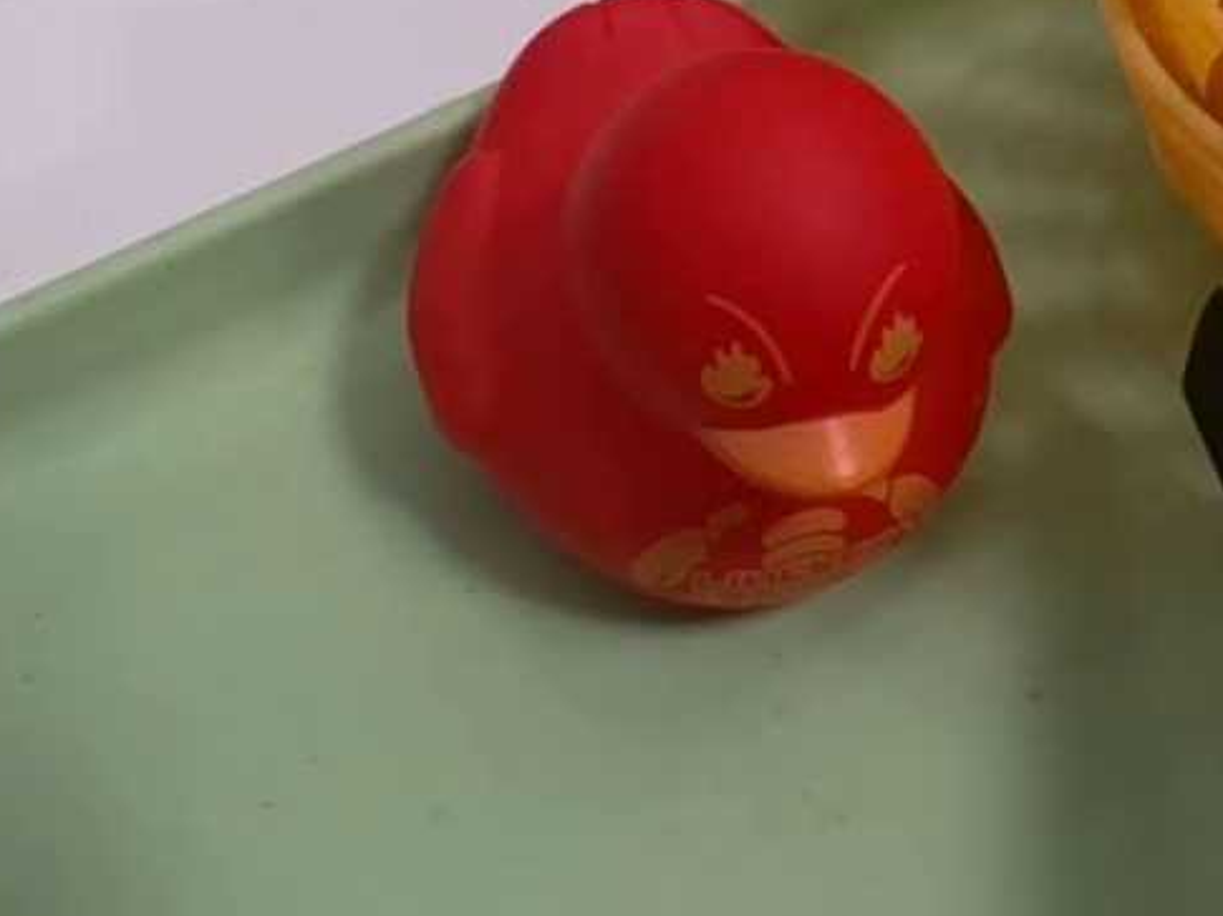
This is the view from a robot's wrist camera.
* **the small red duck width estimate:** 1.7 in.
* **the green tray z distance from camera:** 4.7 in.
